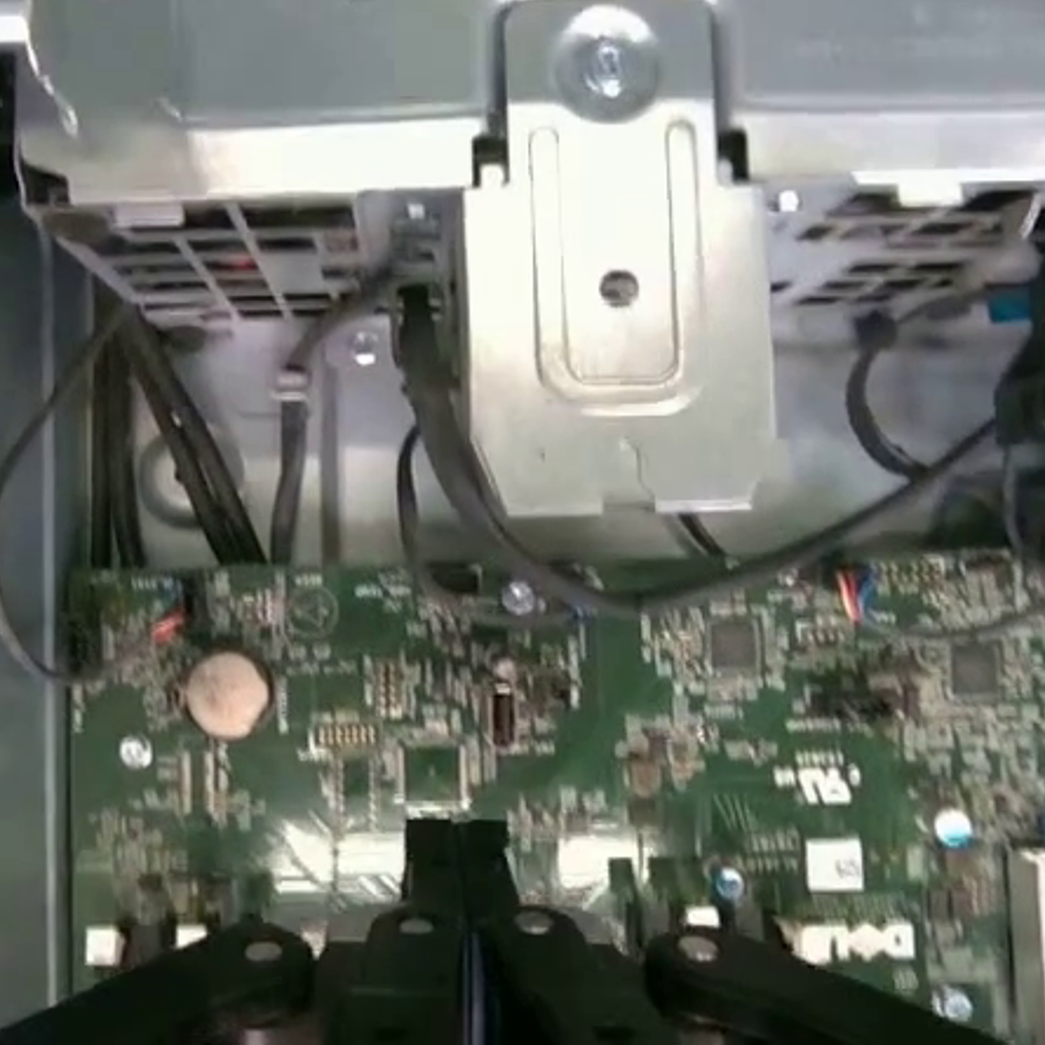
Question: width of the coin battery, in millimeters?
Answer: ~21 millimetres

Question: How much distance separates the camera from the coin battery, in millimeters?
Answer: ~221 millimetres

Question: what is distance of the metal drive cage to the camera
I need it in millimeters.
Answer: ~149 millimetres

